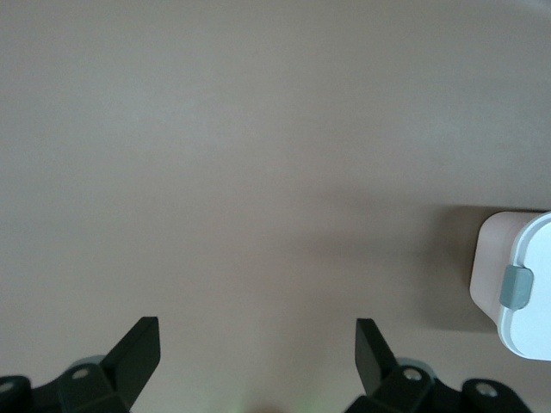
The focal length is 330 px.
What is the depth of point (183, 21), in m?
0.58
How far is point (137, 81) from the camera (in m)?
0.60
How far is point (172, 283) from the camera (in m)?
0.67
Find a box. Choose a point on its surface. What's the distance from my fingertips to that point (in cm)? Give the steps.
Where the fingertips would meet: pixel (257, 336), depth ~ 16.4 cm
Box: pixel (525, 283), depth ~ 48.8 cm
Ahead = object depth - fingertip depth = 48.8 - 16.4 = 32.4 cm
Right of the fingertips ~ 37.6 cm
Down from the fingertips ~ 4.6 cm
Distance = sqrt(ahead**2 + right**2 + down**2) = sqrt(32.4**2 + 37.6**2 + 4.6**2) = 49.8 cm
